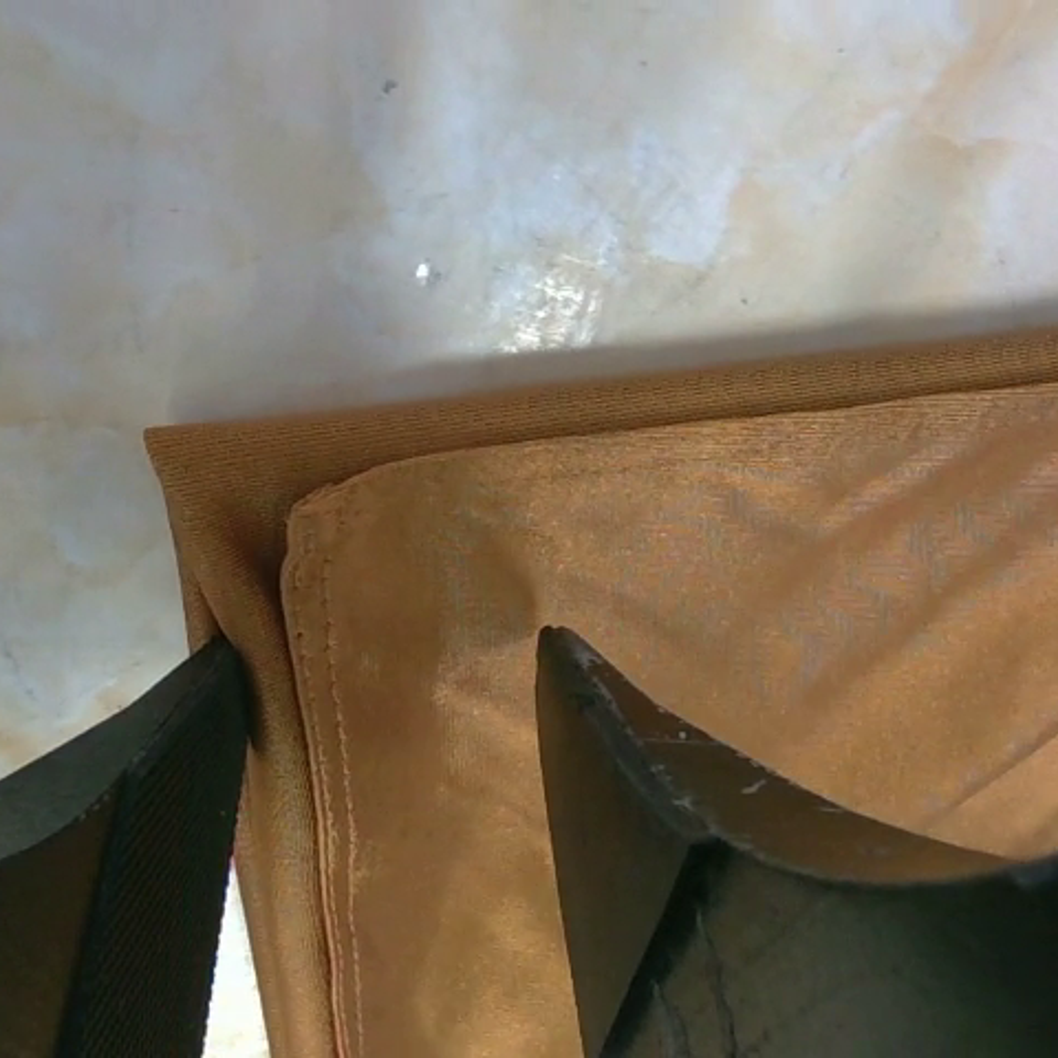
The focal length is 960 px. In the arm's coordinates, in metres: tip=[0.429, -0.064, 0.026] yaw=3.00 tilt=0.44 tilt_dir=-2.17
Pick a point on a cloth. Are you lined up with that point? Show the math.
Cloth: pixel (937, 556)
Spot straight below the gripper: (388, 639)
Gap right in the picture ≈ 0.097 m
Gap up in the picture ≈ 0.007 m
Picture right, in the arm's axes = (cos(yaw), sin(yaw)) = (cos(3.00), sin(3.00)) = (-0.990, 0.141)
Picture up, in the arm's axes = (-sin(yaw), cos(yaw)) = (-0.141, -0.990)
Move = gap right × picture right + gap up × picture up = 0.097 × (-0.990, 0.141) + 0.007 × (-0.141, -0.990) = (-0.097, 0.007) m
New position = tip + move = (0.429, -0.064) + (-0.097, 0.007) = (0.332, -0.057) m
Distance to move = √((-0.097)² + 0.007²) = 0.097 m
Lined up (within 0.02 m)? 0.097 ≥ 0.02, so no
